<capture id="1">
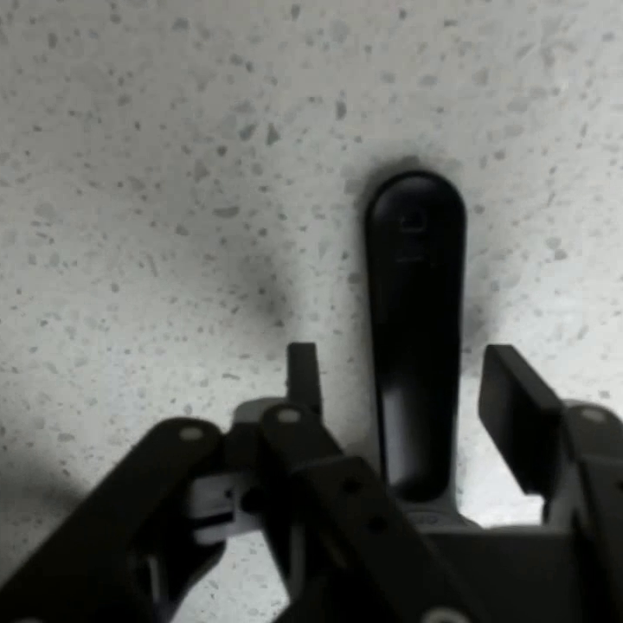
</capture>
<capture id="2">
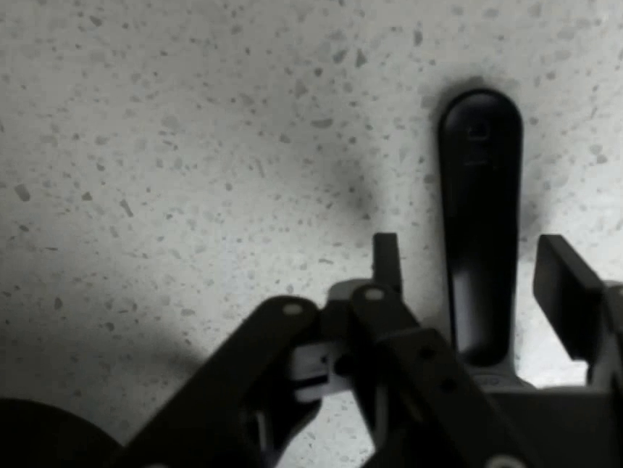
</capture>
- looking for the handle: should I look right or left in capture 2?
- right
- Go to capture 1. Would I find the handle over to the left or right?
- right
